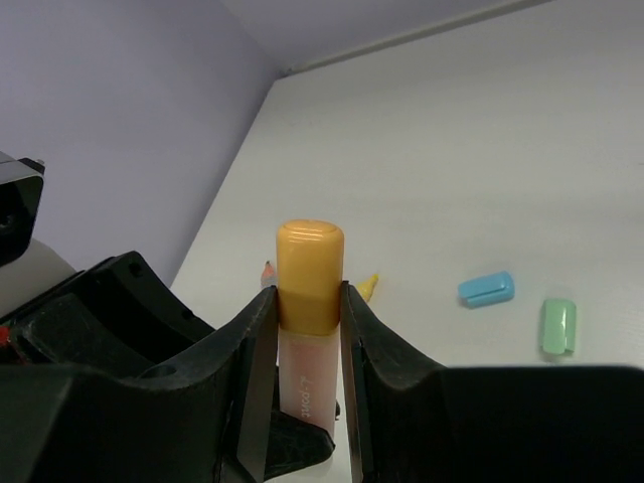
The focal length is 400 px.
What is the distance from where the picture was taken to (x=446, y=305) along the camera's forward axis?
37.4 cm

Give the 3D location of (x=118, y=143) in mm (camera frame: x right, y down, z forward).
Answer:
(-333, -163, 638)

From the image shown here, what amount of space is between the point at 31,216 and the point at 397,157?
1.359 feet

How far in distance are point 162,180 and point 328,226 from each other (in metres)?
0.638

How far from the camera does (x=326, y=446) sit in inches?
6.30

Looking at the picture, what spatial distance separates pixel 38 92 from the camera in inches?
21.94

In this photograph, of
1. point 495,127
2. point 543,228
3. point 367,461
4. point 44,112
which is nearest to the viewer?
point 367,461

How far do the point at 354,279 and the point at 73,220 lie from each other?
45.3cm

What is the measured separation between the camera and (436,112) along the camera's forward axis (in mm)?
499

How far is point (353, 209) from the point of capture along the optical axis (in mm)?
508

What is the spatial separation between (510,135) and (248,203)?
1.355ft

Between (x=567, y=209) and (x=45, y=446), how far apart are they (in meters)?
0.395

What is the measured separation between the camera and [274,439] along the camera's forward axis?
0.155 m

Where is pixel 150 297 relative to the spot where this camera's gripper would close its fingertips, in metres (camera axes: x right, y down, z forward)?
(-0.074, 0.005, 0.031)

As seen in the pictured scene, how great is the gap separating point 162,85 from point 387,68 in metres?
0.381

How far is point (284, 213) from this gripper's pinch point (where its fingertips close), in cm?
45.2

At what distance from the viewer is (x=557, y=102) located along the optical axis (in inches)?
15.74

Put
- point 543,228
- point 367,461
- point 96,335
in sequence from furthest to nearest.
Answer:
point 543,228 → point 96,335 → point 367,461

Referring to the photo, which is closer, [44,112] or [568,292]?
[568,292]

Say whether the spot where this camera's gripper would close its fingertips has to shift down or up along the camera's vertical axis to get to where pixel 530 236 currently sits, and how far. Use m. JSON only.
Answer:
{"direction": "up", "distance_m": 0.026}

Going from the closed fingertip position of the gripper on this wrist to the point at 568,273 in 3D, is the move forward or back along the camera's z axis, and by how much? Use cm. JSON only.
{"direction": "forward", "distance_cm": 17.3}

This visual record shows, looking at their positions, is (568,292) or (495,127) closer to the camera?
(568,292)

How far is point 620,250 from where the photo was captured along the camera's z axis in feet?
1.006

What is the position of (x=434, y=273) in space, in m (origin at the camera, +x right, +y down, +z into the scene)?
(0.110, 0.029, 0.397)

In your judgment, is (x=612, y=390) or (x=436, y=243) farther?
(x=436, y=243)

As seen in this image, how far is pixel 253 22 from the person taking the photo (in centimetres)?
75.1

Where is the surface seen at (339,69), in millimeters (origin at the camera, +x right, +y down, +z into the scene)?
(27, -303, 689)
